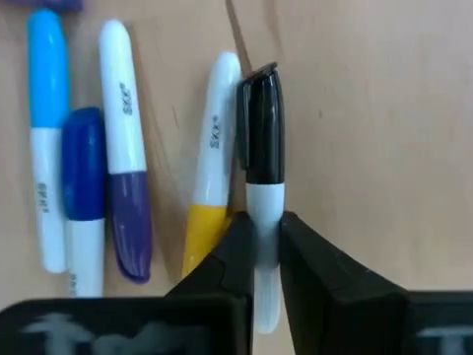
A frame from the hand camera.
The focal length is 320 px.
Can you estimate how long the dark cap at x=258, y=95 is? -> 34 millimetres
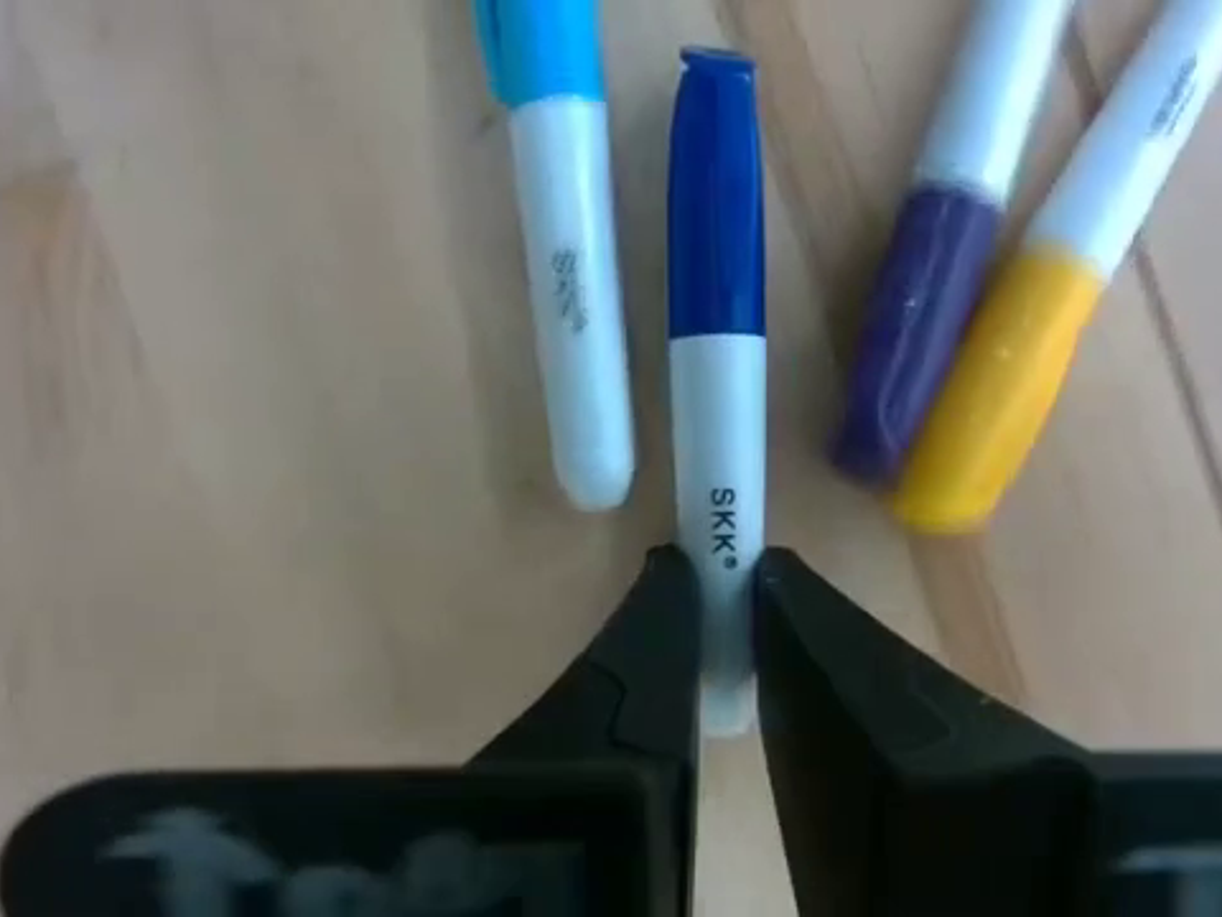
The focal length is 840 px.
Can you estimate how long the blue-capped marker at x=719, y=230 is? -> 85 millimetres
